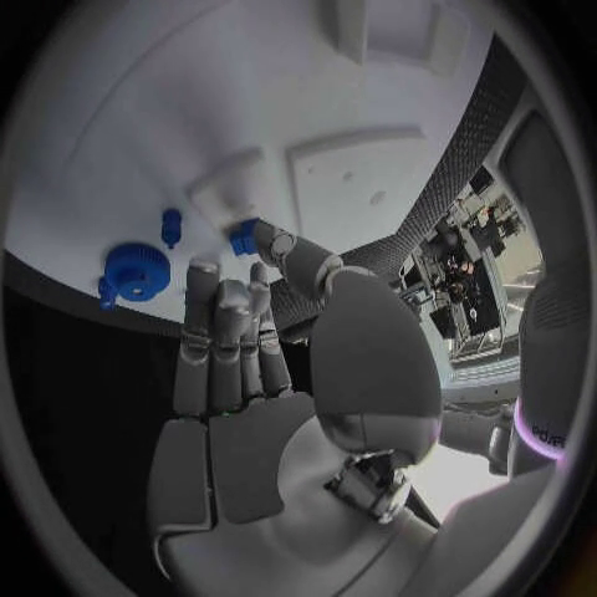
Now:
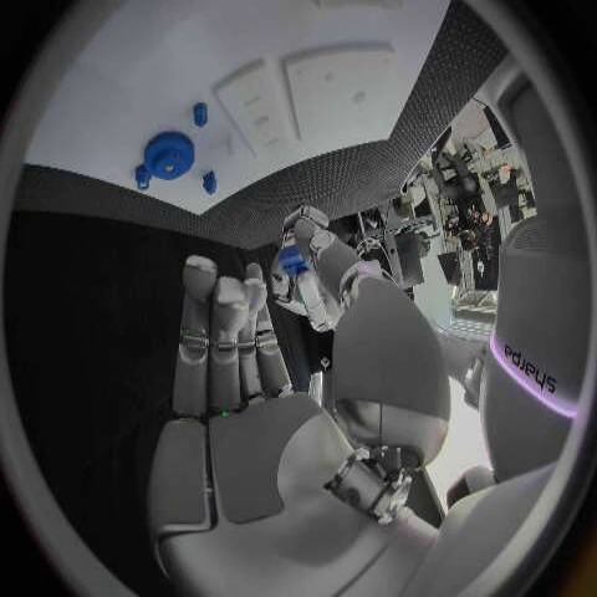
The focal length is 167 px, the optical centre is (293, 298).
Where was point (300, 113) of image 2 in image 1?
[305, 222]
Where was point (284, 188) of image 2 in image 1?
[280, 296]
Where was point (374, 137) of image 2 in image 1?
[382, 234]
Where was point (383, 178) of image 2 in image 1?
[383, 268]
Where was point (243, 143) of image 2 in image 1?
[232, 259]
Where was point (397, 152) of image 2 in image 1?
[400, 242]
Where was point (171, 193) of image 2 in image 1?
[148, 305]
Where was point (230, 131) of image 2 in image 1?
[215, 245]
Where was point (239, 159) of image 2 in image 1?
[228, 275]
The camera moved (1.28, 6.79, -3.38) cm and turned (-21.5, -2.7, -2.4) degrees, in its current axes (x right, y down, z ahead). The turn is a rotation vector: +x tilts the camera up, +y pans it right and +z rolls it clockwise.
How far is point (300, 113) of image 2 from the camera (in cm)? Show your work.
Match in image 1: (305, 222)
Lens distortion: too large to triangulate
Depth ≈ 15.1 cm
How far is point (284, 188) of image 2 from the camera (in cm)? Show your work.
Match in image 1: (280, 296)
Lens distortion: too large to triangulate
Depth ≈ 32.8 cm
